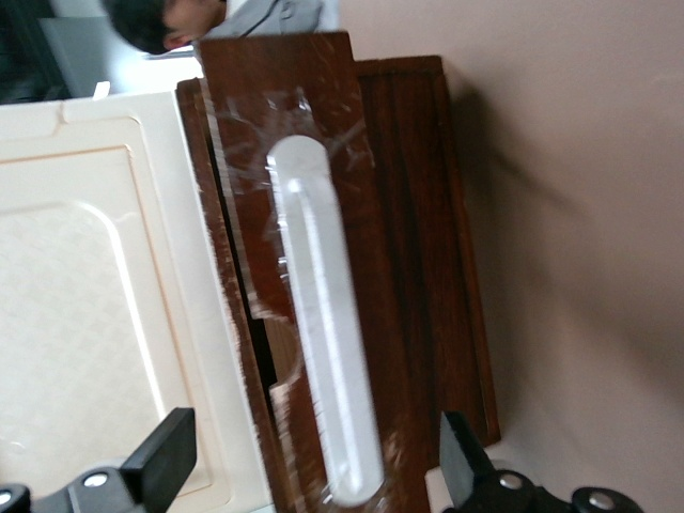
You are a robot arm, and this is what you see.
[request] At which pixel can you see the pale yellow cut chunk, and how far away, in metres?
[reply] There isn't a pale yellow cut chunk in this view.
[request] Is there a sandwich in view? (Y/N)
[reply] N
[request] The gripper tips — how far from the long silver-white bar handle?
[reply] approx 0.065 m
